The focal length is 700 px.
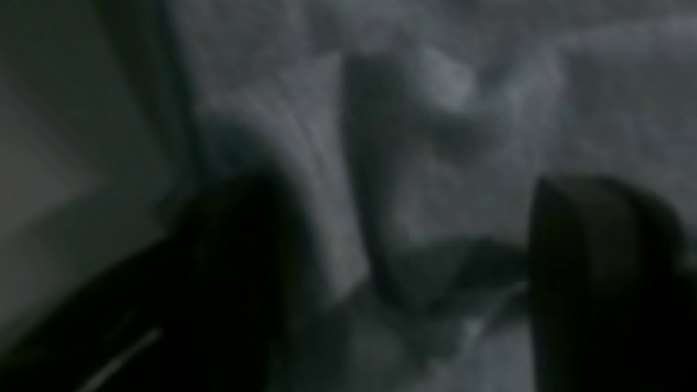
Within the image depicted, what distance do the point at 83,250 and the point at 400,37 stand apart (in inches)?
2.56

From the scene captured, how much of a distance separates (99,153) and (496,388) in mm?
83

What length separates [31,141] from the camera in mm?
121

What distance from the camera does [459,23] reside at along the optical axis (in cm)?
12.6

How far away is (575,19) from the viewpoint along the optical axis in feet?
0.427

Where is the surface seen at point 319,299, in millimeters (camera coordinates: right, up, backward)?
(-4, -17, -115)

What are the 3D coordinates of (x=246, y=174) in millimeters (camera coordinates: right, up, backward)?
(-15, 3, -112)

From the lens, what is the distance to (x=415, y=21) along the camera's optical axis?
0.407ft

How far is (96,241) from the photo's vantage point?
124mm

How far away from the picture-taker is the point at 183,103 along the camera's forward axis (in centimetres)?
11.8

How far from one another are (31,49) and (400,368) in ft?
0.267

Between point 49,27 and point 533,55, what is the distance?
0.082 metres

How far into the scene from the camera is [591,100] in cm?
12.6

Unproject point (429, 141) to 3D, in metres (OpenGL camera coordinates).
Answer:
(0.014, 0.009, -0.115)

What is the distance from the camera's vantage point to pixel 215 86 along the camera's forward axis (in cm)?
11.5

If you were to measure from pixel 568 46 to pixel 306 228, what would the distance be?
2.35 inches

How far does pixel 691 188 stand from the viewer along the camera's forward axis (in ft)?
0.429
